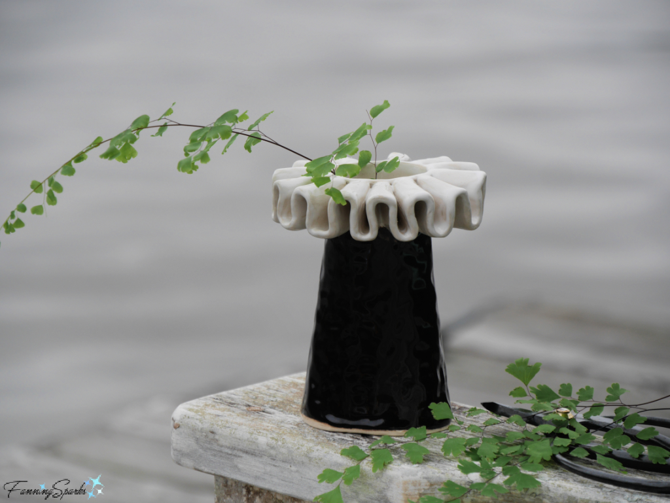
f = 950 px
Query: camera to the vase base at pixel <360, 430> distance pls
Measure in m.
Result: 0.560 m
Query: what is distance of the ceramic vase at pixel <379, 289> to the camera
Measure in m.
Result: 0.552 m
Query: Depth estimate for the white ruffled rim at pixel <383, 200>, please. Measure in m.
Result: 0.514 m
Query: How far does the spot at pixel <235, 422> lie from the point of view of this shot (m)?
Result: 0.573 m
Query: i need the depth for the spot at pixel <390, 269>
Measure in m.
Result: 0.552 m
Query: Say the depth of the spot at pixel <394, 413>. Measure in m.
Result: 0.557 m
